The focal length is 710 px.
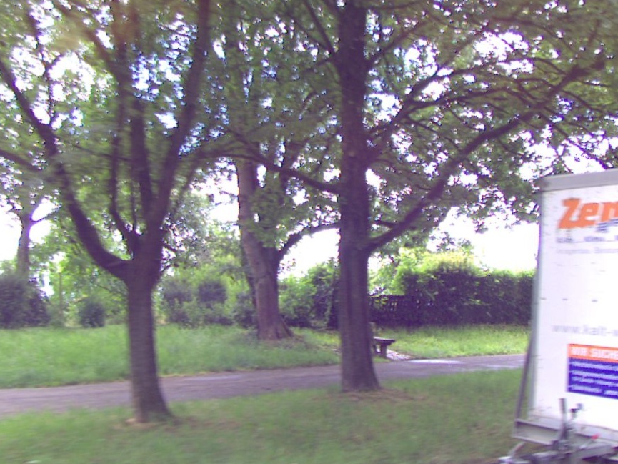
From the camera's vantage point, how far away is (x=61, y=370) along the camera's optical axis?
12643 millimetres

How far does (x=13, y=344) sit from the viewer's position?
49.5ft

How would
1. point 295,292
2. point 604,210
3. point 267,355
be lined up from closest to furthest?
point 604,210, point 267,355, point 295,292

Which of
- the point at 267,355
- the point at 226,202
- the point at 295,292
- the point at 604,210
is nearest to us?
the point at 604,210

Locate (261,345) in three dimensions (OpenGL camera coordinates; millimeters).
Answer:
(-1142, -2589, -16608)

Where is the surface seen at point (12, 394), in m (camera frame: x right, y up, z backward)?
(-4.41, -2.32, -10.20)

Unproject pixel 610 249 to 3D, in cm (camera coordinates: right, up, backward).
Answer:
(222, -13, -537)

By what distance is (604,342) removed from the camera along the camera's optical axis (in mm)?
5331

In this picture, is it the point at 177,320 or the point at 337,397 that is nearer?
the point at 337,397

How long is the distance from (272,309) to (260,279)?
0.82 meters

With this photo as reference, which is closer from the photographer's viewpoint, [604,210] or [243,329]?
[604,210]

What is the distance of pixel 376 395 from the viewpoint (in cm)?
866

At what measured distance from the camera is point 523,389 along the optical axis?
5.80 m

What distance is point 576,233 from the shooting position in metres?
5.60

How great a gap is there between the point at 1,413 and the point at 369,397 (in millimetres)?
4441

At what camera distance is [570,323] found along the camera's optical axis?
554 cm

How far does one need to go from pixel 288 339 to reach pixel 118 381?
20.0 ft

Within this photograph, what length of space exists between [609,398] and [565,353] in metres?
0.46

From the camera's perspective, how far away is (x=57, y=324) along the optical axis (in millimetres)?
18838

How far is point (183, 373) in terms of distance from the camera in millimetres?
13713

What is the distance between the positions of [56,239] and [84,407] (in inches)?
629

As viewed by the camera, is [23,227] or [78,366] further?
[23,227]

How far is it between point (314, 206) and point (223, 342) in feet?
18.1
